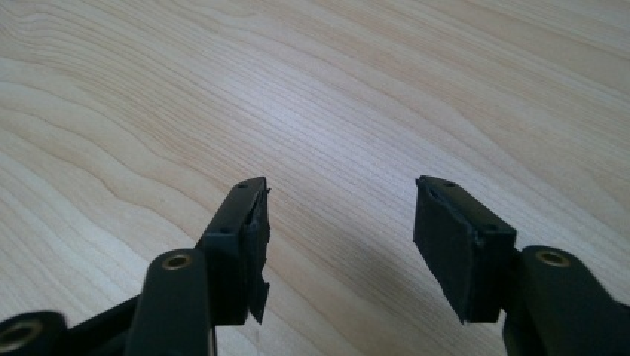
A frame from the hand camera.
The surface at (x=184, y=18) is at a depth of 0.198 meters.
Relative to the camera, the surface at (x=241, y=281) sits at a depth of 0.071 meters.
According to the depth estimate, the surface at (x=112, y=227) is 0.151 meters from the camera.
